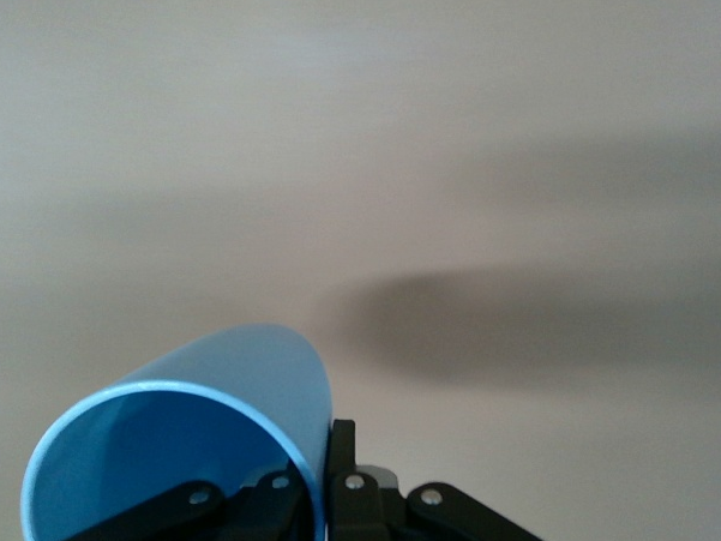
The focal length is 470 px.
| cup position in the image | (216, 386) |
